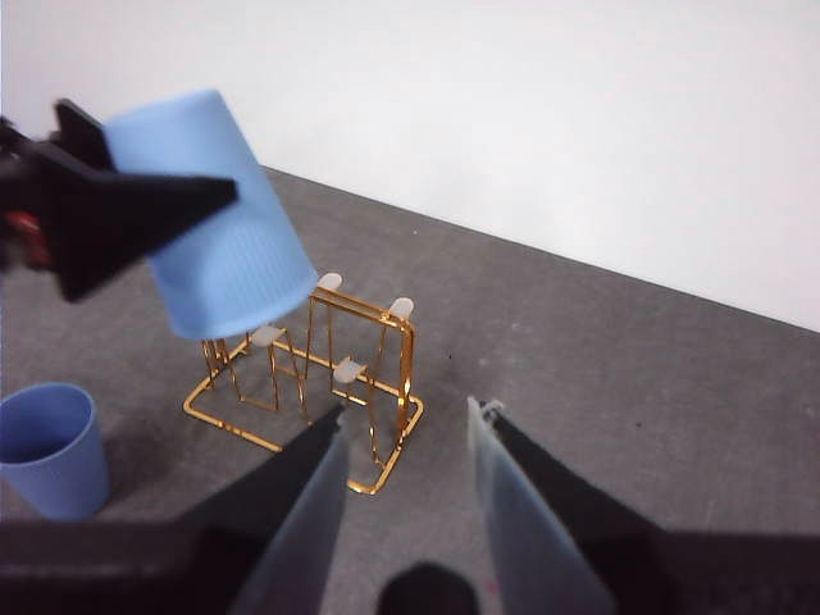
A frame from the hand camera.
I need to line up with the blue cup @ [237, 272]. How far sideways, in mm?
Left: 89 mm.
Project the fingertip-to-blue cup @ [237, 272] vector onto the approach axis: how long is it, in mm?
Approximately 156 mm.
